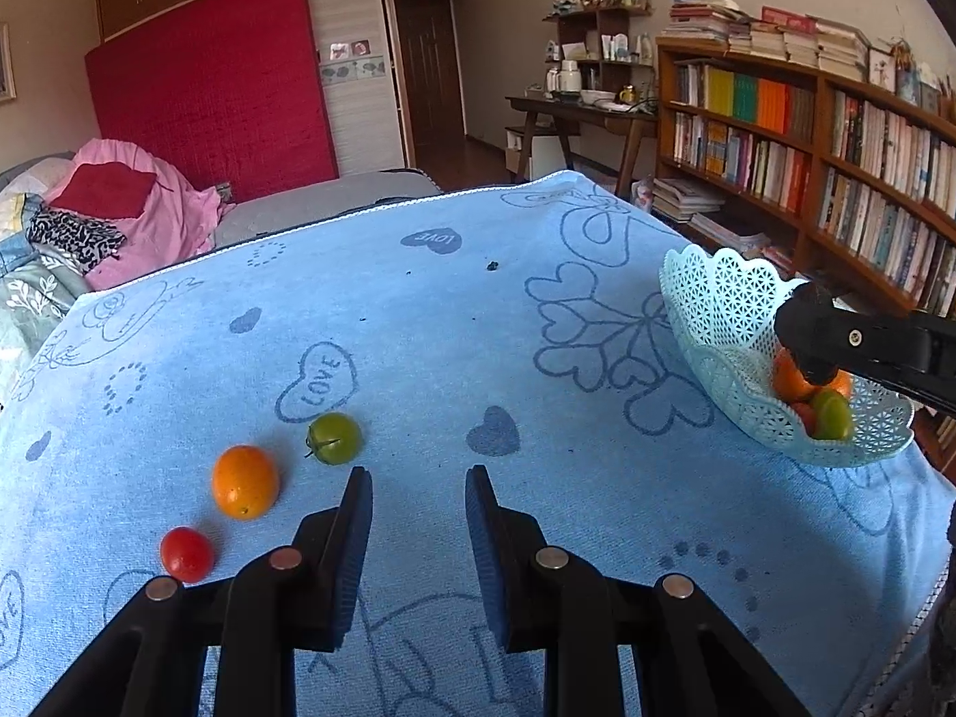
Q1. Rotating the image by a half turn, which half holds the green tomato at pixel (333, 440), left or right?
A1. Right.

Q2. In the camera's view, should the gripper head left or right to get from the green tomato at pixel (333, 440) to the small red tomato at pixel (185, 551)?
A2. Left.

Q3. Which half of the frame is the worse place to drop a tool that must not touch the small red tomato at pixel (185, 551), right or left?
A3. Left.

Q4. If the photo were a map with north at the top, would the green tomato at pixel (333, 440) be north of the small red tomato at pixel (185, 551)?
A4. Yes.

